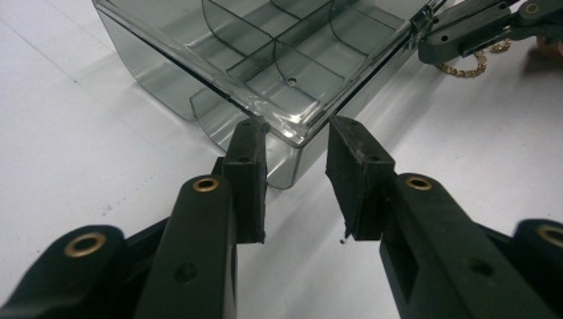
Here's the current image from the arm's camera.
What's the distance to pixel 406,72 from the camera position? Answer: Roughly 0.20 meters.
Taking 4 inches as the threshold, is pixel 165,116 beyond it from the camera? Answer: yes
